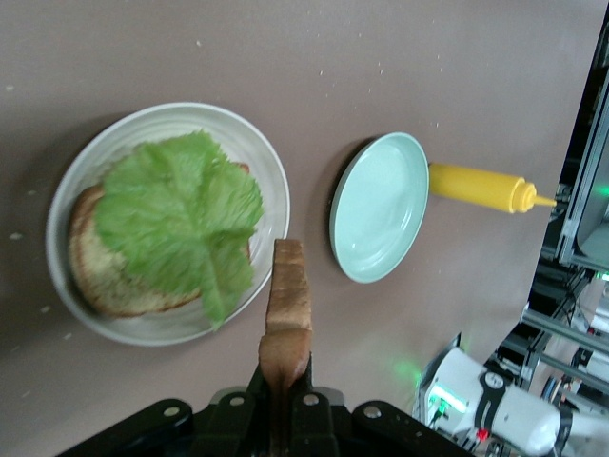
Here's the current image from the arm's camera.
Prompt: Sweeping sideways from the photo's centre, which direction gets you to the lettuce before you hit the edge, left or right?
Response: left

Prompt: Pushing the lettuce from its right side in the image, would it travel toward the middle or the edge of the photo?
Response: the edge

